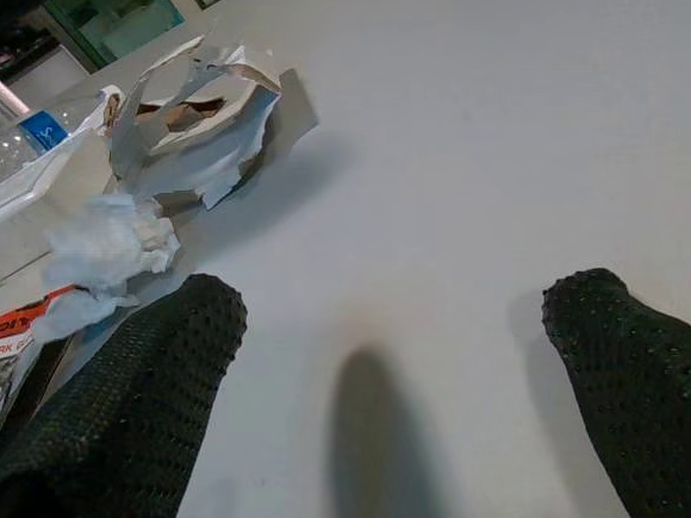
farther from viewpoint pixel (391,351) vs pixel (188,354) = pixel (391,351)
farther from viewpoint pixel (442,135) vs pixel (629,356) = pixel (442,135)
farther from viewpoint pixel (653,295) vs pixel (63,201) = pixel (63,201)
